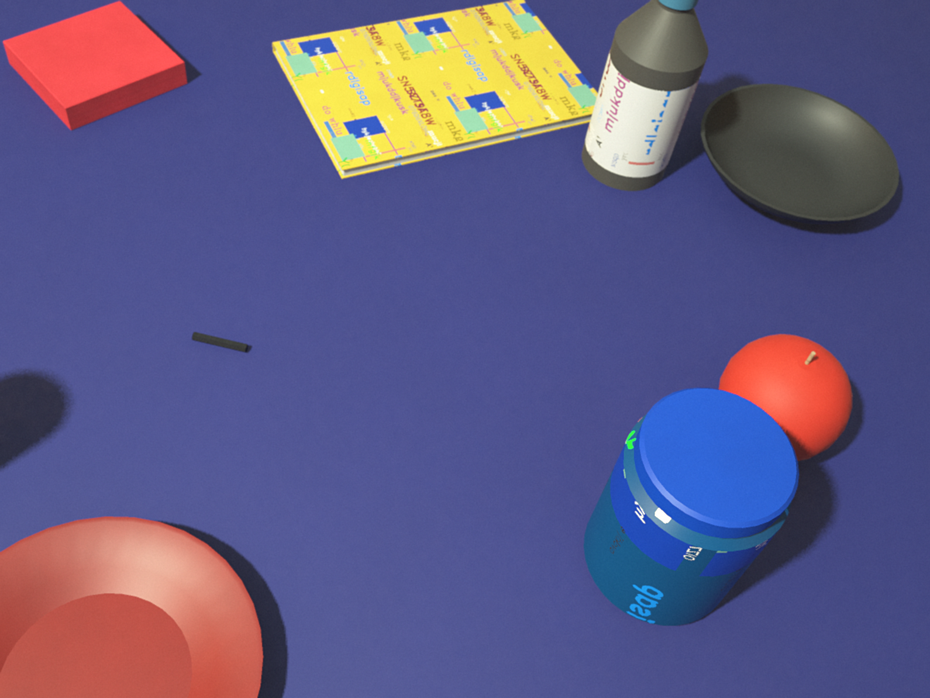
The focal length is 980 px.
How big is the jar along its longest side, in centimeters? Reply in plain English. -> Approximately 14.0 centimetres.
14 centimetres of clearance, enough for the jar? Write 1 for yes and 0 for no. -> 1
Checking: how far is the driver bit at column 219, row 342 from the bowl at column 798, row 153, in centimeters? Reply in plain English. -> About 50.5 centimetres apart.
